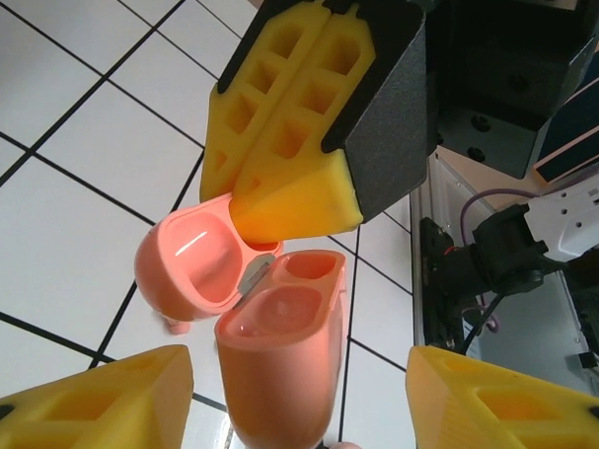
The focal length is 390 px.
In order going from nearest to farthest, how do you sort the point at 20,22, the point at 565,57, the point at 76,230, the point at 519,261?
the point at 565,57
the point at 76,230
the point at 20,22
the point at 519,261

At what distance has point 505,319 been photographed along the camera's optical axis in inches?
24.81

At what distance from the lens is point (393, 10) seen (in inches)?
3.62

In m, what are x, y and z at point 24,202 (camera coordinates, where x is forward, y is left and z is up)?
(0.238, 0.171, 0.014)

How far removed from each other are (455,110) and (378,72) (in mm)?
50

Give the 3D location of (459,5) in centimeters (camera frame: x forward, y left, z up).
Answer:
(10.4, -4.3, 5.9)

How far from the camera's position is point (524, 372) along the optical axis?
0.592 metres

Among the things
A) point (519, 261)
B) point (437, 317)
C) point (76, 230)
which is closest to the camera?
point (76, 230)

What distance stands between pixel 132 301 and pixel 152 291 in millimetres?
205

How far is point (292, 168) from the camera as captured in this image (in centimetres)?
9.5

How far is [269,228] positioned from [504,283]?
0.419 metres

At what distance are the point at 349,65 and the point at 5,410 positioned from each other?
10.2 cm

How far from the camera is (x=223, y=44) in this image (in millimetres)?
448

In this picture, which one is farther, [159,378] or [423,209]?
[423,209]

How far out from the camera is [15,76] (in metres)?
0.268

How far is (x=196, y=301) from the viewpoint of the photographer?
7.2 cm

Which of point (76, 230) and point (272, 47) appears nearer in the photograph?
point (272, 47)

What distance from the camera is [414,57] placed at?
91 millimetres

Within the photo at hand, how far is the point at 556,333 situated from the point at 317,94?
85.8 cm

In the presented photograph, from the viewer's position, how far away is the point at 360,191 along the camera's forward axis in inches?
4.12

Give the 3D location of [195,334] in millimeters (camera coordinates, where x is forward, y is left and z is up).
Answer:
(275, 73, -77)

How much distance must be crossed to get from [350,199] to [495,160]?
2.41 inches

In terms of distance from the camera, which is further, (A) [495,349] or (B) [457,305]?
(A) [495,349]
